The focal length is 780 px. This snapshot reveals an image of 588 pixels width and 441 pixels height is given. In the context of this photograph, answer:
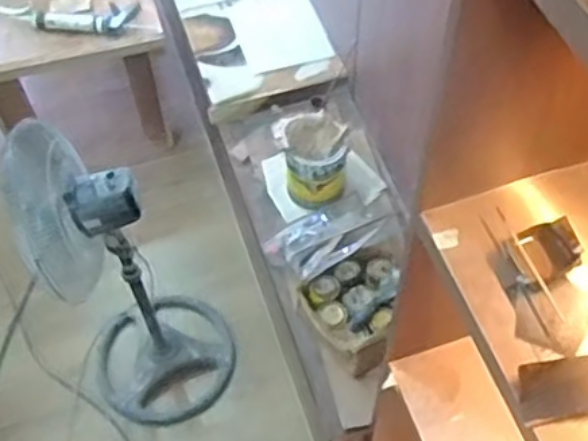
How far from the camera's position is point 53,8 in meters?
2.314

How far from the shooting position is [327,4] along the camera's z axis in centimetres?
231.6

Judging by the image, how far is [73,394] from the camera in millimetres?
2210

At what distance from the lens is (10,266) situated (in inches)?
97.29

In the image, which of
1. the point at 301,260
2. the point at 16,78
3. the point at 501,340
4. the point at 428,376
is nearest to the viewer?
the point at 501,340

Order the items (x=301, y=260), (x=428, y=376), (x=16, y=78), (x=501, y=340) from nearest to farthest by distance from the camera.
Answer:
(x=501, y=340)
(x=428, y=376)
(x=301, y=260)
(x=16, y=78)

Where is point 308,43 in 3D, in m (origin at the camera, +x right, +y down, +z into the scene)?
(0.045, -0.563, 2.475)

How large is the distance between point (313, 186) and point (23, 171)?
70.4cm

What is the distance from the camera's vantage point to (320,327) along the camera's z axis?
6.054 ft

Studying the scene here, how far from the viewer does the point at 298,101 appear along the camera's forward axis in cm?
223.1

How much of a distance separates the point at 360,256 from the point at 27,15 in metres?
1.219

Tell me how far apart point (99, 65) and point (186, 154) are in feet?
1.394

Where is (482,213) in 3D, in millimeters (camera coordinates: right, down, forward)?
(248, -9, 1013)

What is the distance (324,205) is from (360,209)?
9.9 centimetres

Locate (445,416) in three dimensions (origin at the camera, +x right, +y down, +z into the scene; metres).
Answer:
(0.266, 0.343, 1.350)

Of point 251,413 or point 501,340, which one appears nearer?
point 501,340

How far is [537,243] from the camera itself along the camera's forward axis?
96.2 centimetres

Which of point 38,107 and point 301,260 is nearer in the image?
point 301,260

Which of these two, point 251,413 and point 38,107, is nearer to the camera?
point 251,413

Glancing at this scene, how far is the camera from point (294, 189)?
6.830 feet

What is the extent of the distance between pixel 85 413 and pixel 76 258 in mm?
656

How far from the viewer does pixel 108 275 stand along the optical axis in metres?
2.354

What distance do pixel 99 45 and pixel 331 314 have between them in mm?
1079
